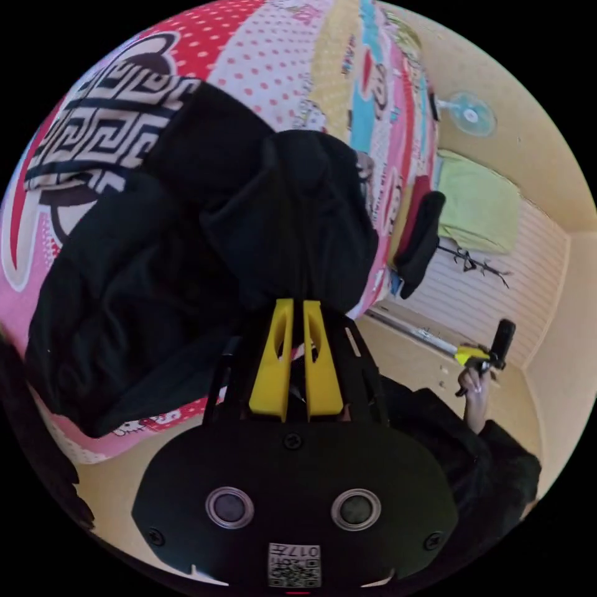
<question>In this image, is the spot at pixel (376, 295) over 90 centimeters away from the camera? (Y/N)</question>
<answer>N</answer>
